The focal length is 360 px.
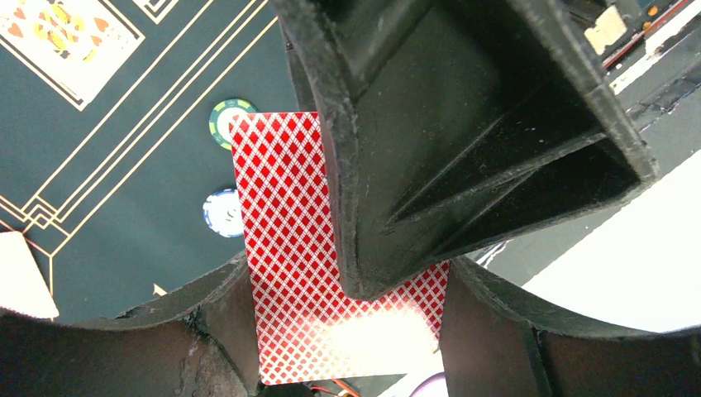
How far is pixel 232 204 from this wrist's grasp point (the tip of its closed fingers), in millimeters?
177

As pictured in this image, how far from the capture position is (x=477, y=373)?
91 millimetres

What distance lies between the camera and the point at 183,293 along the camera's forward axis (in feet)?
0.282

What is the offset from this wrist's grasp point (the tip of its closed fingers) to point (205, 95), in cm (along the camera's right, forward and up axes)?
(-11.7, 12.9, 10.1)

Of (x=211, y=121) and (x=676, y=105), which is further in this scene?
(x=676, y=105)

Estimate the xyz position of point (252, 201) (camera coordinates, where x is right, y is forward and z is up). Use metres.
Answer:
(-0.029, 0.100, 0.000)

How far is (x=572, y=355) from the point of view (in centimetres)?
5.3

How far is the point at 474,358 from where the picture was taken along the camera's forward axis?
9.3cm

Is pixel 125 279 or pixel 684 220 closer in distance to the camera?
pixel 125 279

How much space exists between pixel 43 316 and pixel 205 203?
195 millimetres

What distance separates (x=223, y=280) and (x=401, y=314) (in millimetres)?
59

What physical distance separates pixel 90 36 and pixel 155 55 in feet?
0.151

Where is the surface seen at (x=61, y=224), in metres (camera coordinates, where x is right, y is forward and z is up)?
(-0.251, 0.300, -0.019)

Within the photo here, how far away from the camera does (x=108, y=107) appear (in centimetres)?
27.5

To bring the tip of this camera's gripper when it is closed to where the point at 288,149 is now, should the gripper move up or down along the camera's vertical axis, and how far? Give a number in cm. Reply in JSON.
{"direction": "up", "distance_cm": 3.2}

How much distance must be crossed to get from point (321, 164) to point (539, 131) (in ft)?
0.179

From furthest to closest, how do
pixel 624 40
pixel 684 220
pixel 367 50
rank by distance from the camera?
1. pixel 684 220
2. pixel 624 40
3. pixel 367 50

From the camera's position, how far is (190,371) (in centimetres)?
6.5

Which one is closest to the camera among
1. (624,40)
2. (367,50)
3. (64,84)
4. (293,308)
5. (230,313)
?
(367,50)

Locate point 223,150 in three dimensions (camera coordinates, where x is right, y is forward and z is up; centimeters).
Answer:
(-10.9, 29.2, 4.2)

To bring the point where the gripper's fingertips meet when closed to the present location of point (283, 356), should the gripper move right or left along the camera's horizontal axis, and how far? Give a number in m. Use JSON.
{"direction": "left", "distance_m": 0.023}

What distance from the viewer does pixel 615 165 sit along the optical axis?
0.231 ft

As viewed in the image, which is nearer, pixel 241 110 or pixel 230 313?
pixel 230 313

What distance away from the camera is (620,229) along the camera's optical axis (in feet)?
1.127

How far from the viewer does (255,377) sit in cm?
11.0

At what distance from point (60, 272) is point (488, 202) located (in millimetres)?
376

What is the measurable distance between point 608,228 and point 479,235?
0.331 meters
